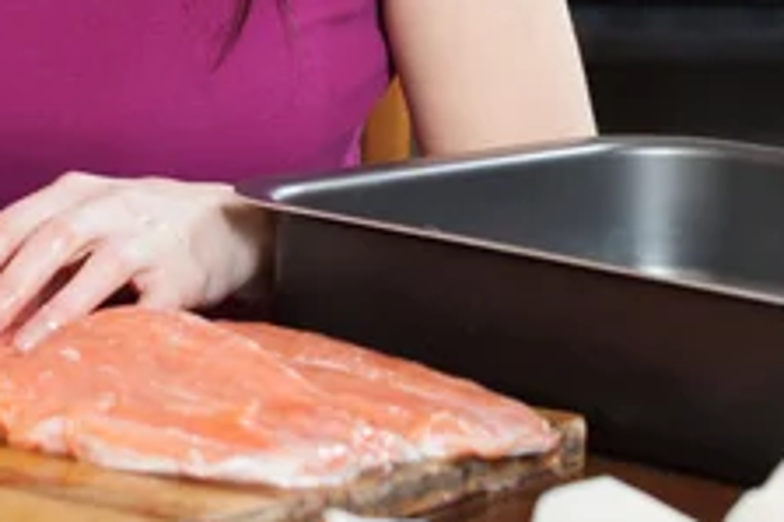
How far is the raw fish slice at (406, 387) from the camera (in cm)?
102.8
